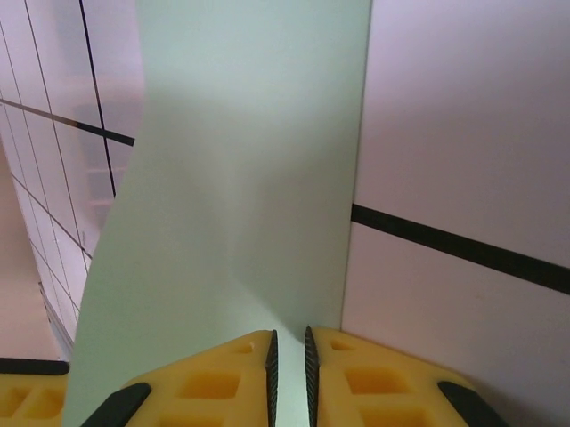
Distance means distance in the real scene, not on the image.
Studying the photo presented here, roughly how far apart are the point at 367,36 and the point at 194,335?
0.113 m

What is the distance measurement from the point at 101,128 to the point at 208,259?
0.102 meters

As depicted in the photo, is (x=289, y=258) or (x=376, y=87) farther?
(x=289, y=258)

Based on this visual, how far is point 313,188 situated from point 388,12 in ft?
0.124

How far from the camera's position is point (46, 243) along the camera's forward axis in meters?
0.404

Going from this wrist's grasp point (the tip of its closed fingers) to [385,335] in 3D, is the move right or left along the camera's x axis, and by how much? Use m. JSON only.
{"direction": "right", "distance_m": 0.020}

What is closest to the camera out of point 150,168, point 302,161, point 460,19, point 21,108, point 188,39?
point 460,19

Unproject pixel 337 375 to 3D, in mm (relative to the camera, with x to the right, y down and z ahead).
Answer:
(10, 30, 66)

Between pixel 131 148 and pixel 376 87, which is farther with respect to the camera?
pixel 131 148

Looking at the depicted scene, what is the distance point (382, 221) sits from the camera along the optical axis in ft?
0.233

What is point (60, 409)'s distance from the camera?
0.113 m

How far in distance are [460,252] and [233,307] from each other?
0.079m

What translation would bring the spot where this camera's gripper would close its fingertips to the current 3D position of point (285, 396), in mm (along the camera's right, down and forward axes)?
(-2, 24, 22)

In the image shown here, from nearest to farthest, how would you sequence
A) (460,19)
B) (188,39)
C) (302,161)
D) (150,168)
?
(460,19) → (302,161) → (188,39) → (150,168)

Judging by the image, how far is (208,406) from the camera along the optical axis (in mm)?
58

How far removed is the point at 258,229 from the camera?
10.2cm

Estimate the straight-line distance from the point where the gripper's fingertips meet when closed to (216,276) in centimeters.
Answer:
4.0

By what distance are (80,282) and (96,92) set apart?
0.213 meters

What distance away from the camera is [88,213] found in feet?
0.765

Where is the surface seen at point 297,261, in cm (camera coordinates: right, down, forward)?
(0.4, 1.2, 9.3)

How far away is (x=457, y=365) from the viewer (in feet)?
0.220

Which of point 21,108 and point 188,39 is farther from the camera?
point 21,108

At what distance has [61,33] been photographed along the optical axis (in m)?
0.182

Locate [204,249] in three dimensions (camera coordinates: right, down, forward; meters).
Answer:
(-0.028, 0.011, 0.122)

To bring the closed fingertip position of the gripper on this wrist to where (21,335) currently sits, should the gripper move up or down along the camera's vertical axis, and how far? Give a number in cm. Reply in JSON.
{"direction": "down", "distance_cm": 16.7}

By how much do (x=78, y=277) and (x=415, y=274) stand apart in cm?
32.6

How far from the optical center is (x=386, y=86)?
63 mm
